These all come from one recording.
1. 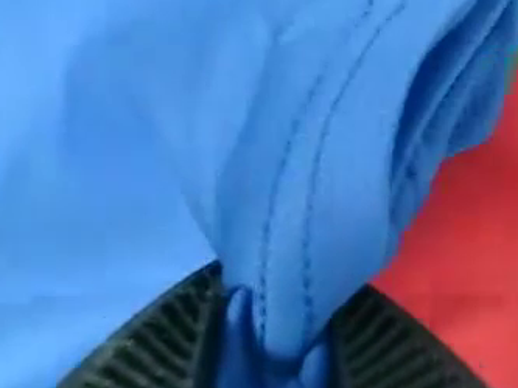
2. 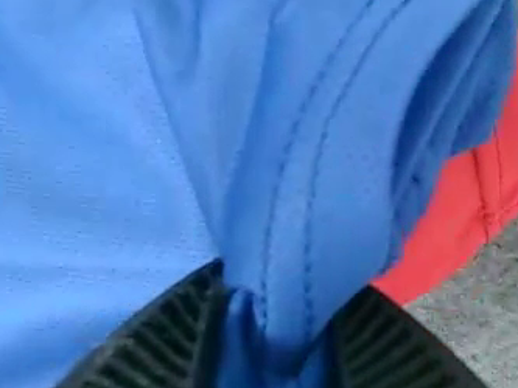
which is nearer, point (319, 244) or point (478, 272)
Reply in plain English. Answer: Of point (319, 244) and point (478, 272), the lower depth value goes to point (319, 244).
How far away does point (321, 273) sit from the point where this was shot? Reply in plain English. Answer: As far as I can tell, point (321, 273) is 11.3 cm from the camera.
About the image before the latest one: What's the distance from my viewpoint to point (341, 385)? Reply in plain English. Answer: Point (341, 385) lies at roughly 10.1 cm from the camera.
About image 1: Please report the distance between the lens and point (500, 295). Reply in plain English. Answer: The picture puts point (500, 295) at a depth of 20.8 cm.
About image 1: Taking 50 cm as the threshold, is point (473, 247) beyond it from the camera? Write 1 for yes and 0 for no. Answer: 0
